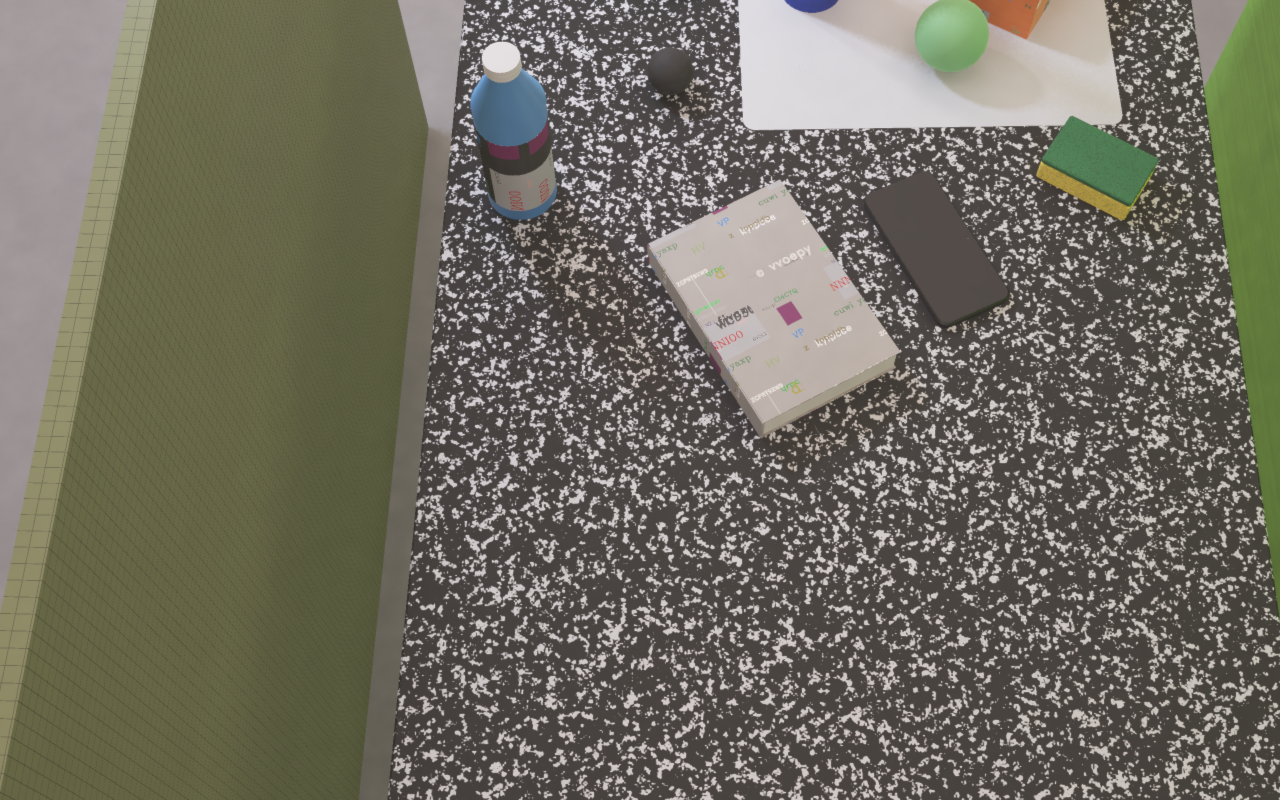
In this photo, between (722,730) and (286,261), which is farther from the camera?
(286,261)

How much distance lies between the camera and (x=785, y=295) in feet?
4.41

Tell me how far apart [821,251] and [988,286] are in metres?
0.15

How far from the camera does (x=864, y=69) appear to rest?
147.8 centimetres

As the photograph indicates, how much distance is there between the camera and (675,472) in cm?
131.2

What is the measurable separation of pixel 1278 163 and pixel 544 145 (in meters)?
0.91

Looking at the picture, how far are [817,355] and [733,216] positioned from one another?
0.494 ft

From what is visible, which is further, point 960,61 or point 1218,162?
point 1218,162

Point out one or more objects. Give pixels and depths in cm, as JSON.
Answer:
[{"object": "ball", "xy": [670, 71], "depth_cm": 143.5}, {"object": "sponge", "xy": [1097, 167], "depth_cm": 139.4}]

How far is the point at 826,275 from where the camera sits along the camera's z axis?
1.35m

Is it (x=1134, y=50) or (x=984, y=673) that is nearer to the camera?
(x=984, y=673)

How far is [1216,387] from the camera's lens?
1.33 meters

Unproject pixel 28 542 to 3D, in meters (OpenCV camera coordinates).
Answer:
(-0.351, 0.082, 0.913)

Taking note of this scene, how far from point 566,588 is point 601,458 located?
0.12m

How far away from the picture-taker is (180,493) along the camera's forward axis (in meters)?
1.15

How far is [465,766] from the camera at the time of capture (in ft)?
3.98

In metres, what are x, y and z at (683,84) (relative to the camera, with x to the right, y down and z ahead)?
(0.040, -0.287, 1.446)

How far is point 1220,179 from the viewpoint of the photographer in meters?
1.98
